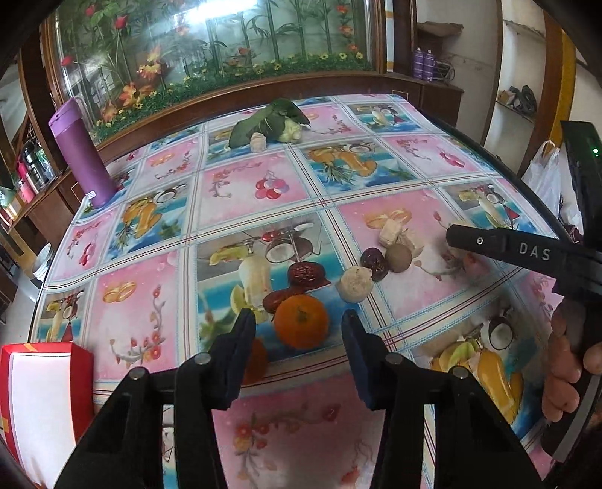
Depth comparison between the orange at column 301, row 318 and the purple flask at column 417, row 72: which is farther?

purple flask

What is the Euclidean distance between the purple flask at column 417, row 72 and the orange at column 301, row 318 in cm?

151.5

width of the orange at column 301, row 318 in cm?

3.3

